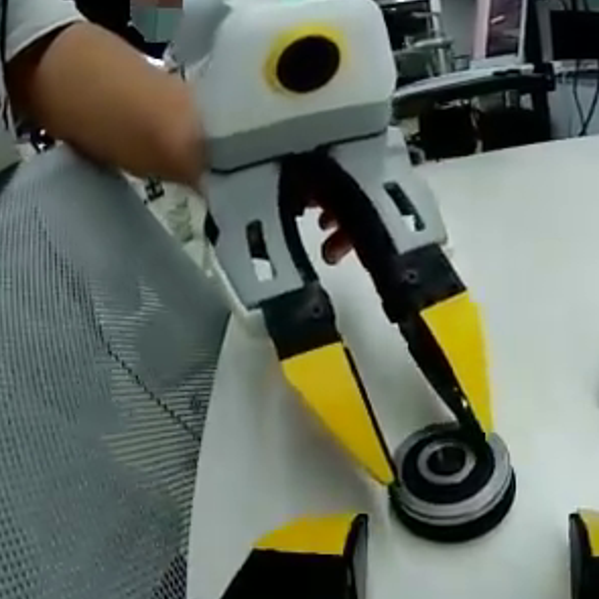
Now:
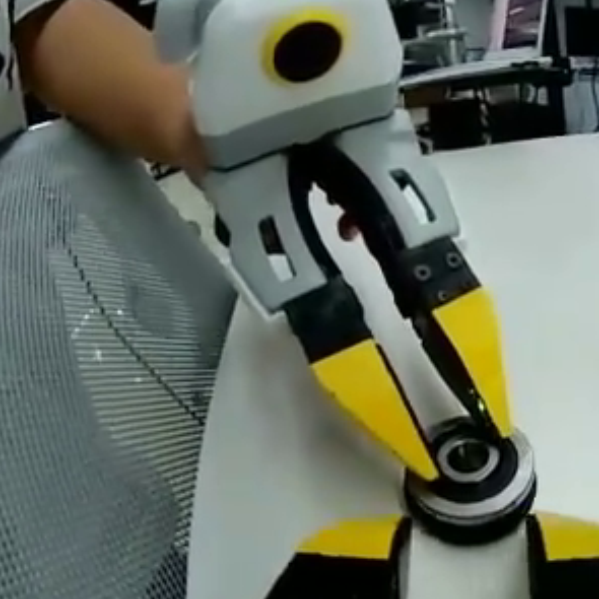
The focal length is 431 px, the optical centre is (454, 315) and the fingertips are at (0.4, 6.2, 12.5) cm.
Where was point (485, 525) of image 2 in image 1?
[463, 524]
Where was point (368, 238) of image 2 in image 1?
[359, 248]
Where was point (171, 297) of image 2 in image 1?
[167, 317]
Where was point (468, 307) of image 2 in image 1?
[453, 309]
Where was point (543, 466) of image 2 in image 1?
[518, 465]
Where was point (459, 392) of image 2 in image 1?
[444, 393]
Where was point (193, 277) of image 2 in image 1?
[188, 297]
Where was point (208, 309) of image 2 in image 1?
[202, 329]
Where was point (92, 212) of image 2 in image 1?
[88, 236]
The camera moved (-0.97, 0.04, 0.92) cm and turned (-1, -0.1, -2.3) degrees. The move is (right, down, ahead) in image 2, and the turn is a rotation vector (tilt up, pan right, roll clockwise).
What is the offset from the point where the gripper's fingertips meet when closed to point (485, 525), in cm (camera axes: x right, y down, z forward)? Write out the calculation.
Same point in image 1: (463, 524)
Lens distortion: too large to triangulate
Depth by eye ≈ 11.8 cm
Right of the camera ≈ 1.0 cm
Down from the camera ≈ 6.3 cm
Offset = (right, down, depth) − fingertips = (1.0, 6.3, 11.8) − (0.4, 6.2, 12.5) = (0.6, 0.1, -0.7) cm
Between the fingers? yes
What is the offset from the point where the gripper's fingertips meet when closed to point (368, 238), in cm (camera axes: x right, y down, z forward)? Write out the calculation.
Same point in image 1: (359, 248)
Lens distortion: small
Corrected for the turn = (359, 248) rotated by (1, 0.1, 2.3) degrees = (362, 237)
Disparity in x = 362 − 368 = -6 px, too small to triangulate
Depth by eye ≈ 15.8 cm
Right of the camera = (x − centre x) × depth / focal length = (368 − 454) × 15.8 / 431 = -3.2 cm
Down from the camera = (y − centre y) × depth / focal length = (238 − 315) × 15.8 / 431 = -2.8 cm
Offset = (right, down, depth) − fingertips = (-3.2, -2.8, 15.8) − (0.4, 6.2, 12.5) = (-3.6, -9.0, 3.3) cm
Between the fingers? no
